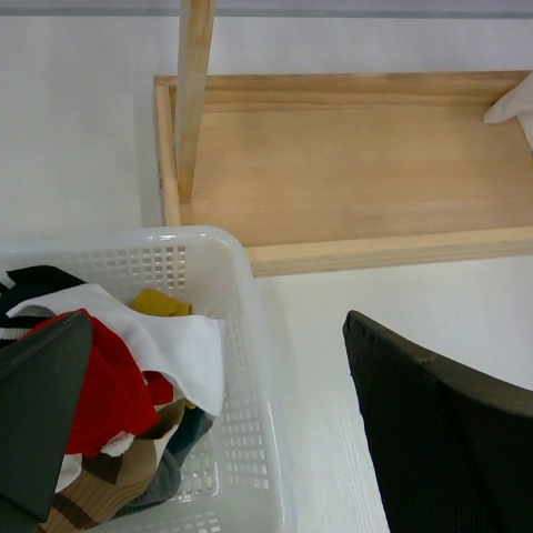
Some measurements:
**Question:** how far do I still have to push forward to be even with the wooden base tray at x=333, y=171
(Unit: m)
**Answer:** 0.351 m

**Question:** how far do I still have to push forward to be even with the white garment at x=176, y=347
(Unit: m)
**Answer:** 0.099 m

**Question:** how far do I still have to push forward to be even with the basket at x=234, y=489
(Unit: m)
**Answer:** 0.011 m

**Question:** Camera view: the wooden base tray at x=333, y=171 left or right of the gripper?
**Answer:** right

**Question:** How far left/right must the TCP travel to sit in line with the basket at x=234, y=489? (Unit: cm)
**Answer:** right by 2.0 cm

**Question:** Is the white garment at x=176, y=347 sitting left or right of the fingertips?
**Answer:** left

